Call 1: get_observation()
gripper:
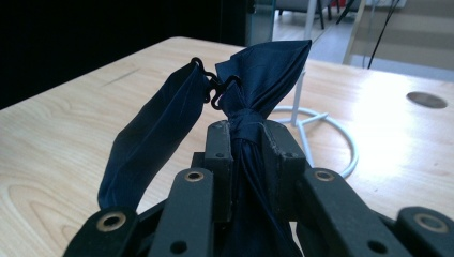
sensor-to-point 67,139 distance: 28.7 centimetres.
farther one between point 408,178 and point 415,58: Point 415,58.
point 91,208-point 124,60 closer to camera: Point 91,208.
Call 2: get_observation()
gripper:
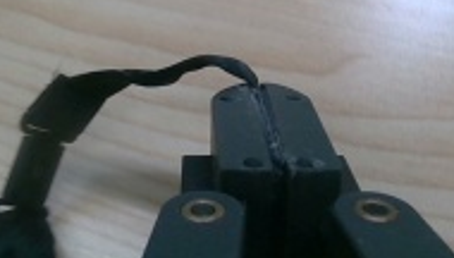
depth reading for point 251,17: 17.9 centimetres.
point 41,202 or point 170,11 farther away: Point 170,11.
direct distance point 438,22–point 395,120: 4.8 centimetres.
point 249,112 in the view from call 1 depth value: 11.6 centimetres.
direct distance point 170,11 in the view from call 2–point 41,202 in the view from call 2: 8.1 centimetres.
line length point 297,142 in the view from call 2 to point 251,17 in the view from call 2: 10.1 centimetres.
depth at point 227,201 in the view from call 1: 7.7 centimetres.
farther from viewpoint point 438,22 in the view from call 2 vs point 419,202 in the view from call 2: Point 438,22 in the view from call 2.
